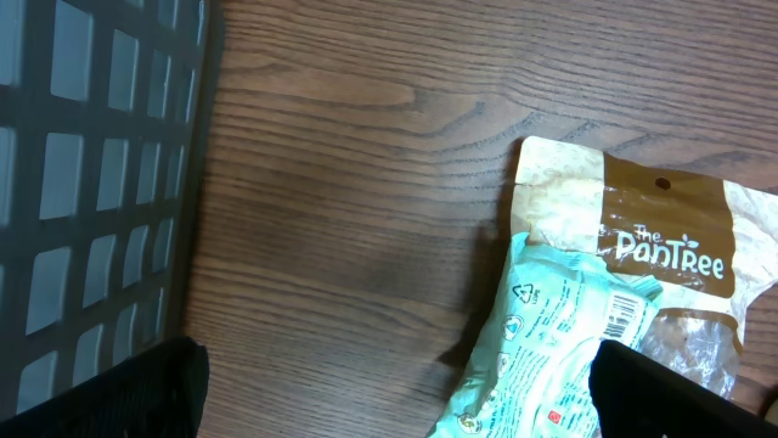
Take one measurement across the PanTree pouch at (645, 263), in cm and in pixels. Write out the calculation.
Physical span ~ 12.9 cm
Endpoints: (512, 222), (755, 297)
Span in pixels = sqrt((755 - 512)**2 + (297 - 222)**2) = 254 px
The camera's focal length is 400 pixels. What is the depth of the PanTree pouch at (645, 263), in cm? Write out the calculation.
Depth = focal length * physical span / span in pixels = 400 * 12.9 / 254 = 20.3 cm
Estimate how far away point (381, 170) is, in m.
0.231
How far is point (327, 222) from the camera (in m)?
0.237
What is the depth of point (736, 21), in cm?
20.9
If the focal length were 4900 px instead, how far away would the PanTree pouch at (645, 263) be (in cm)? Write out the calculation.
Depth = focal length * physical span / span in pixels = 4900 * 12.9 / 254 = 248.9 cm
